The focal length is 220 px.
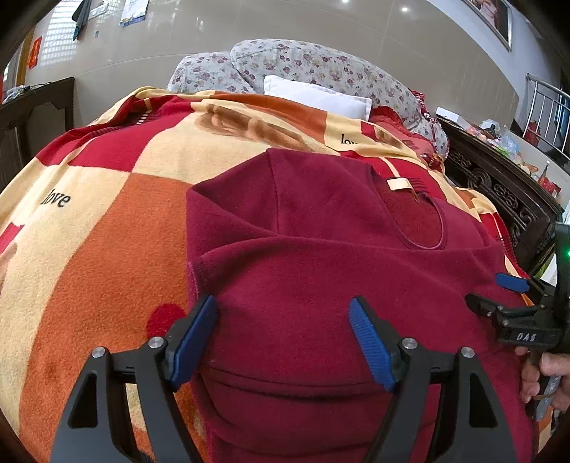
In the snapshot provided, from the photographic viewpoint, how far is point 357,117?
67.9 centimetres

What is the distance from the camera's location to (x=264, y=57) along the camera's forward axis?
621 millimetres

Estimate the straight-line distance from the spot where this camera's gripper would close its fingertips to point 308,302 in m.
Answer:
0.02

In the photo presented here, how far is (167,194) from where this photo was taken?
0.16 m

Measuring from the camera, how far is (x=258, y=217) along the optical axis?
0.521ft

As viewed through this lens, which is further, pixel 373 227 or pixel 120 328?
pixel 373 227

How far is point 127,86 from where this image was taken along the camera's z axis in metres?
0.77

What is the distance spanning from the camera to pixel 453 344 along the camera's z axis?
0.396ft

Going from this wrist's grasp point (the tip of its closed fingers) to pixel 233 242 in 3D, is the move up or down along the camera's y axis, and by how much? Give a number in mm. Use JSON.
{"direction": "up", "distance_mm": 33}

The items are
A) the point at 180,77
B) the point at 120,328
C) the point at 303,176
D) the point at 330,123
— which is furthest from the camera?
the point at 180,77

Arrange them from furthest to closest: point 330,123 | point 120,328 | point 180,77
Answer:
1. point 180,77
2. point 330,123
3. point 120,328

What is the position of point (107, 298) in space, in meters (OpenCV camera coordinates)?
(-0.110, 0.037, 0.100)

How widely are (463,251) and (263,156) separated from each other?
0.23 m

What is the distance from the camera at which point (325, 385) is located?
9.1cm

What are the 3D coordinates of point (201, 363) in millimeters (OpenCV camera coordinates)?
(-39, 58, 85)

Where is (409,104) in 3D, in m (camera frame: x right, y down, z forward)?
(0.579, -0.627, 0.744)

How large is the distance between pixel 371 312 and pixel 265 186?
121 mm

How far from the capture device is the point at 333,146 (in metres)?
0.40

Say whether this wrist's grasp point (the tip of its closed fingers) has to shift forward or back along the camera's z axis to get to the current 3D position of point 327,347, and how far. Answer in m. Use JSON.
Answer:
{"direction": "back", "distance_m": 0.028}

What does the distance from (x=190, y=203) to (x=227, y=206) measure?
0.03 meters

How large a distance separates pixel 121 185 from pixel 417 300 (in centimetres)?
27.1

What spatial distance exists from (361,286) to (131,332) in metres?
0.15

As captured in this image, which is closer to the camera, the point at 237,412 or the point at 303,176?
the point at 237,412

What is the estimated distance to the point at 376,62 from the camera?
32.87 inches

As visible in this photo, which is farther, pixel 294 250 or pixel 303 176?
pixel 303 176

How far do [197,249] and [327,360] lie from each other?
95 millimetres

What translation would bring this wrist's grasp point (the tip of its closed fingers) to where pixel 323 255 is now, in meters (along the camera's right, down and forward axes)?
(0.026, -0.025, 0.009)
